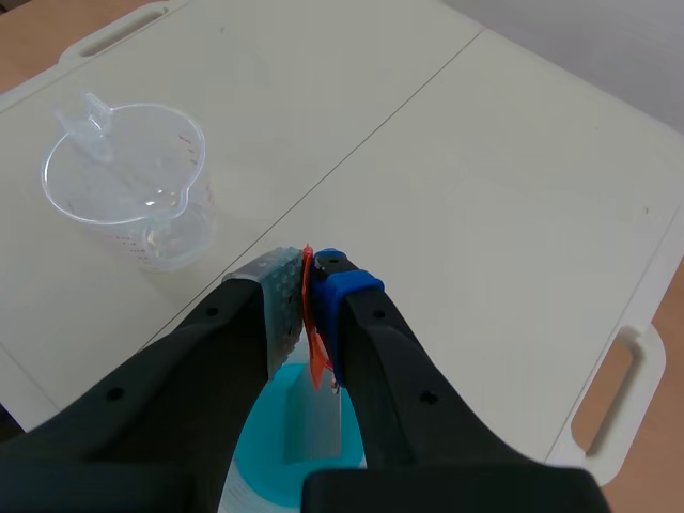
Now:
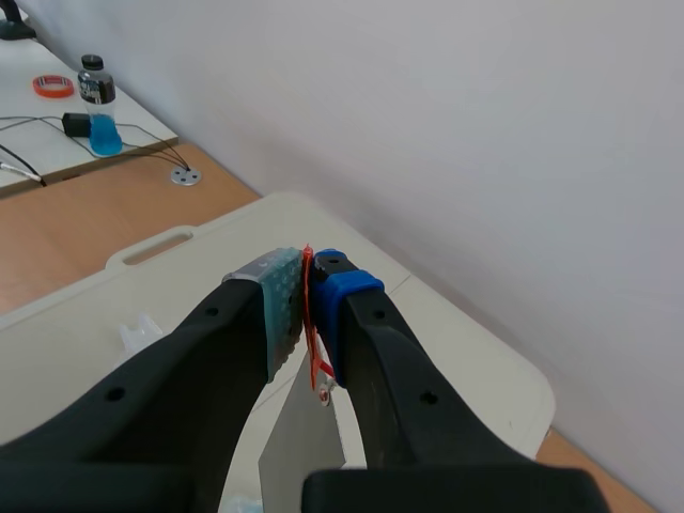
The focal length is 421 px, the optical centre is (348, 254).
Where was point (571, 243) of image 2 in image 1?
out of view
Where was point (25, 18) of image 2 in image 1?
out of view
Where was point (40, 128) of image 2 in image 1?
out of view
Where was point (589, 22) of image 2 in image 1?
out of view
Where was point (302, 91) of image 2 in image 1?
out of view
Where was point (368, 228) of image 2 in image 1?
out of view
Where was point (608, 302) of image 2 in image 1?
out of view
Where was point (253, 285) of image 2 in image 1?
on the gripper
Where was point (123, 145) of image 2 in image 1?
out of view
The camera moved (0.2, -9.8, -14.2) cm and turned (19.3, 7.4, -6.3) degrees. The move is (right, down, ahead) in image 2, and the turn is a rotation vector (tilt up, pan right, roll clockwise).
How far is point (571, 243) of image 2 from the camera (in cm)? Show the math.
In image 1: out of view, so can't triangulate
Depth by eye ≈ 62.8 cm
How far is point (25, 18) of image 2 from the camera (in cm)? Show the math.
In image 1: out of view, so can't triangulate
Depth by eye ≈ 134.4 cm
